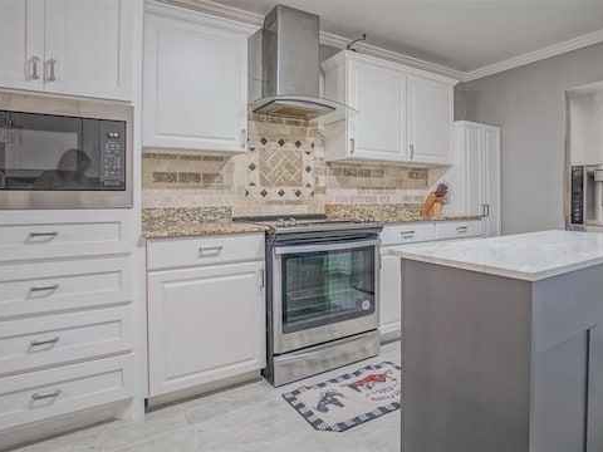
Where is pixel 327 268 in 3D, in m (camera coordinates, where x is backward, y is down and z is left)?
(-2.71, 0.28, -0.17)

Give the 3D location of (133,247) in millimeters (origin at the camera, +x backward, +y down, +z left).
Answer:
(-2135, 109, 826)

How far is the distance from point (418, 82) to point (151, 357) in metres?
2.94

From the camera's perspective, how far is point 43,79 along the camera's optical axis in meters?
1.93

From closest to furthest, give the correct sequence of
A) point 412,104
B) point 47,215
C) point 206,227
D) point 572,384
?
point 572,384 < point 47,215 < point 206,227 < point 412,104

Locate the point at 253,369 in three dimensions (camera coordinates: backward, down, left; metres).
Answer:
(-2.52, 0.87, 0.28)

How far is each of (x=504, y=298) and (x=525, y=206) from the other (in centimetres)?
313

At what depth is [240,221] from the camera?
3.04 metres

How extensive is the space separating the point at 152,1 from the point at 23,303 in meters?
1.71

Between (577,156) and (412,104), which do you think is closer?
(577,156)

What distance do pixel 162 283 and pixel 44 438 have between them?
2.83 ft

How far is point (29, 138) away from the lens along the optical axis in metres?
1.94

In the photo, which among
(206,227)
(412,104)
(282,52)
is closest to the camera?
(206,227)

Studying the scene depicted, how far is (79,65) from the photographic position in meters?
2.01

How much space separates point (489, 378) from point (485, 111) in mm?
3673

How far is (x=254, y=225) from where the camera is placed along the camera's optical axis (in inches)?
104

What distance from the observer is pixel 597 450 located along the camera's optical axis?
131cm

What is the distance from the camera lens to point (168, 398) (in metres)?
2.35

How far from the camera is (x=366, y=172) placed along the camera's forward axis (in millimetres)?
3743

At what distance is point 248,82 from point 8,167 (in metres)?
1.57

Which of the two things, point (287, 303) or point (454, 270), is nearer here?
point (454, 270)

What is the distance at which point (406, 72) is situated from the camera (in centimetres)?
344

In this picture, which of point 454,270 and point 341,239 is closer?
point 454,270
